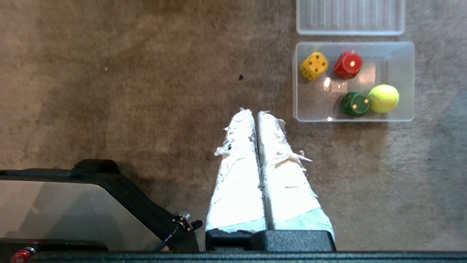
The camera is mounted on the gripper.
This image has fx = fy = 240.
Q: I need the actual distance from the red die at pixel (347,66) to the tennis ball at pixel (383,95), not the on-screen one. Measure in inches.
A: 4.3 inches
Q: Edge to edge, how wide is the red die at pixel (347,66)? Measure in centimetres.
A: 5.6 centimetres
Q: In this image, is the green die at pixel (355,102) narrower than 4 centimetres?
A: no
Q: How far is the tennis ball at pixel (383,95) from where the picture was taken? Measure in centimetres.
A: 54.8 centimetres
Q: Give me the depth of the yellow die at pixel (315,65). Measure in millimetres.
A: 551 millimetres
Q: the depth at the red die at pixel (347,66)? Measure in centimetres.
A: 55.4 centimetres
